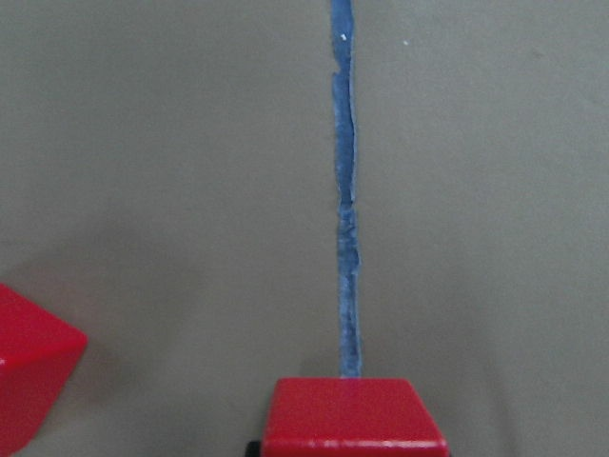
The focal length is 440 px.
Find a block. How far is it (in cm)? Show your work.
Position in the image: (320, 416)
Edge pixels: (267, 417), (431, 417)
Apparent span = 431 - 267 = 164 px
True span ≈ 4.9 cm
Distance = focal length * true span / apparent span = 440 * 4.9 / 164 = 13.1 cm
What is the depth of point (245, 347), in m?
0.176
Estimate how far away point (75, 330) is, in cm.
17.6
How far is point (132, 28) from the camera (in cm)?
18.9
